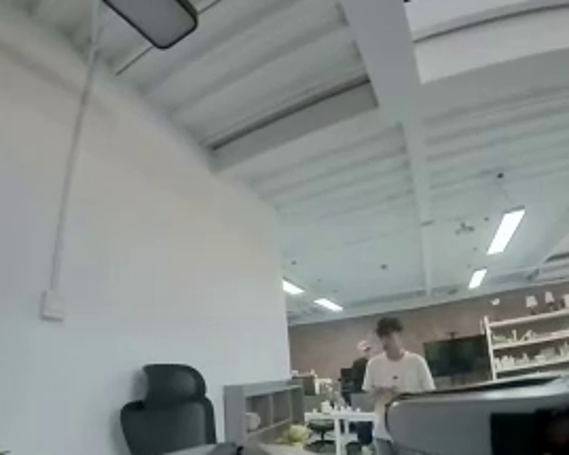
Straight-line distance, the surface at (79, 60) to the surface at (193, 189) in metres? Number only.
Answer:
0.9
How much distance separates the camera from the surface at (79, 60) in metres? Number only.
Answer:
1.3
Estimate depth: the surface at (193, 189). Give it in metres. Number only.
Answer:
1.9
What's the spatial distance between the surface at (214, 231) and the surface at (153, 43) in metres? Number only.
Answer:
1.2
